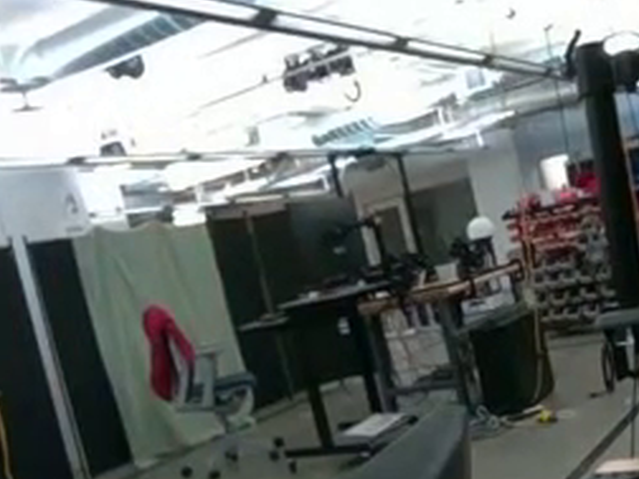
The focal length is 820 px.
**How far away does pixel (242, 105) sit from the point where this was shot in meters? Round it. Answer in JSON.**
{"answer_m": 5.9}

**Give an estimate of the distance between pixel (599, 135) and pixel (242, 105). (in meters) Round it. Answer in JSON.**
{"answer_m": 4.9}

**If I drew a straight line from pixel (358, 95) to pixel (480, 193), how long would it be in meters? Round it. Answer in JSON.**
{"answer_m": 1.1}

